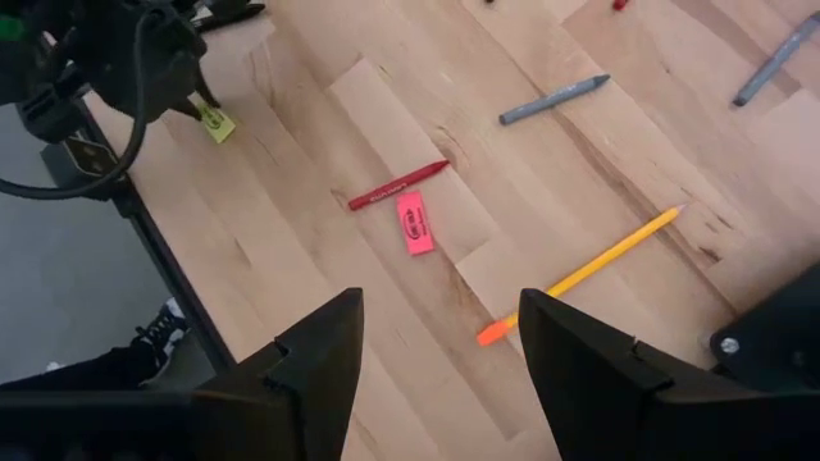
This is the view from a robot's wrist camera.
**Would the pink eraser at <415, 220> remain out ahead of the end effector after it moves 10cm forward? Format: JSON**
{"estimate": true}

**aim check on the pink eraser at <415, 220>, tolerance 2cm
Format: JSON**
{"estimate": false}

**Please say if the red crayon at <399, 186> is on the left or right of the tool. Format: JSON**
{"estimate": "left"}

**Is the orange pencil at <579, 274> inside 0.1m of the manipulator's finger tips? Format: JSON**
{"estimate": false}

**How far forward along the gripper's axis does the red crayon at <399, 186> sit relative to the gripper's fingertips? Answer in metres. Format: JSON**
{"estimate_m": 0.232}

